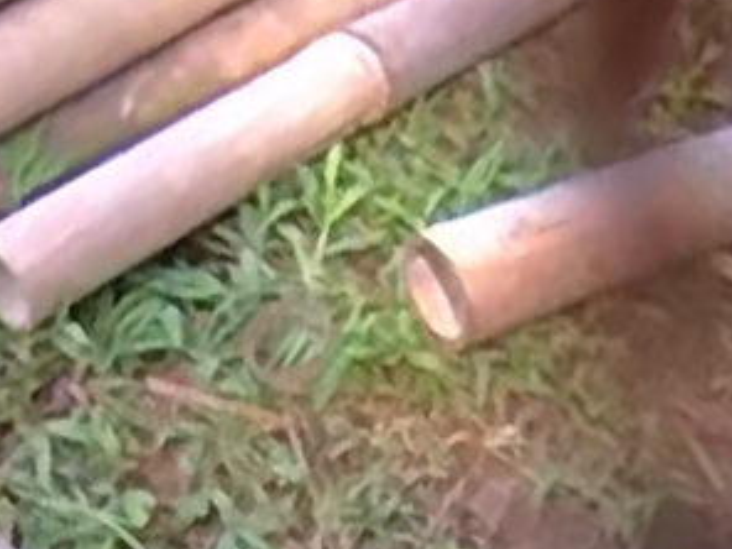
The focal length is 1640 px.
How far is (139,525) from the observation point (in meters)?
0.902

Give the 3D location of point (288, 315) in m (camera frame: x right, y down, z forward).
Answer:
(-0.048, 0.025, 1.000)

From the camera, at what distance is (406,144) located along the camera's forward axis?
1.137 meters

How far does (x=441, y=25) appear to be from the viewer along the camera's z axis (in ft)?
3.701

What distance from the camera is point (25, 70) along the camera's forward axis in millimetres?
1002

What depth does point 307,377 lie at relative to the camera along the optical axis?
0.970 m

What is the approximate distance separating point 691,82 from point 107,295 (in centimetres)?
49.0

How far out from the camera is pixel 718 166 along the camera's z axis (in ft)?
3.518

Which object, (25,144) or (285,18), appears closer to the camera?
(25,144)

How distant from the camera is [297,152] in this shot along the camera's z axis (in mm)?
1081

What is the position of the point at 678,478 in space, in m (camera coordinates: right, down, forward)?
(0.179, 0.117, 0.961)

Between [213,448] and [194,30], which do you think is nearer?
[213,448]

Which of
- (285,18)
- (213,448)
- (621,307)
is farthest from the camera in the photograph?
(285,18)

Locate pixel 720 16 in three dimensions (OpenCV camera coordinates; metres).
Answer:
(0.275, -0.201, 1.296)

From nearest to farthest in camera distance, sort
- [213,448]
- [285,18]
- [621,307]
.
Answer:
[213,448]
[621,307]
[285,18]

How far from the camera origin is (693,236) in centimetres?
108.6

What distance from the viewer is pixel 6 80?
99.8 cm

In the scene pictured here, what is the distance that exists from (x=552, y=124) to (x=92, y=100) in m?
0.353

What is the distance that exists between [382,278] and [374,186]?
0.078m

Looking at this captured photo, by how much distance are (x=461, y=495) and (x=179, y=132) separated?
0.282 meters

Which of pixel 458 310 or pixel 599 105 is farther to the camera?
pixel 599 105

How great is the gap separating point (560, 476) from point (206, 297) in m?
0.237

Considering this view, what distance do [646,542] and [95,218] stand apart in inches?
14.36
